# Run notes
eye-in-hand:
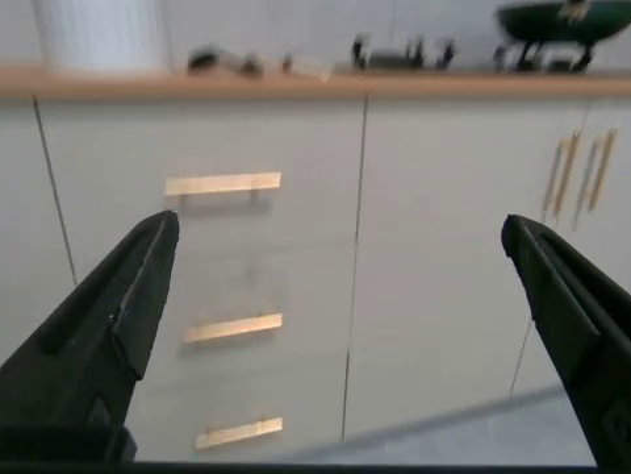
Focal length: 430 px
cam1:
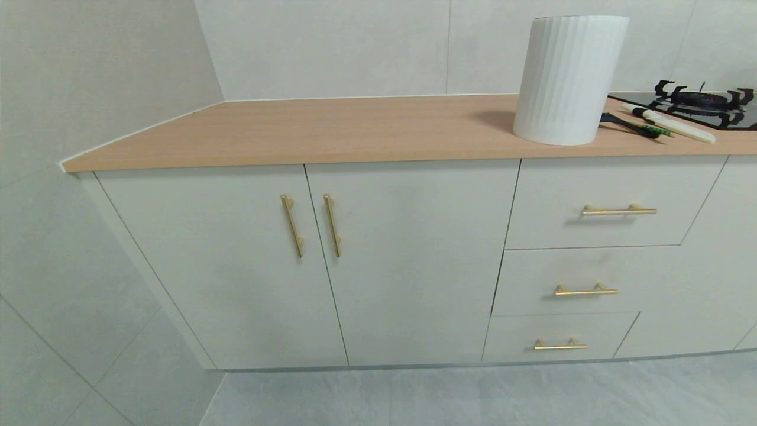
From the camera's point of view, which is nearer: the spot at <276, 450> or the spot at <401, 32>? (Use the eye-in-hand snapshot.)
The spot at <276, 450>.
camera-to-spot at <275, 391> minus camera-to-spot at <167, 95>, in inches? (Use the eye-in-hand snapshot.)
10.1 inches.
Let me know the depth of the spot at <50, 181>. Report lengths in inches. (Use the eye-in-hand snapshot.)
20.9 inches.
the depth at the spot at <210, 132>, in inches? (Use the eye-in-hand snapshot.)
22.5 inches.
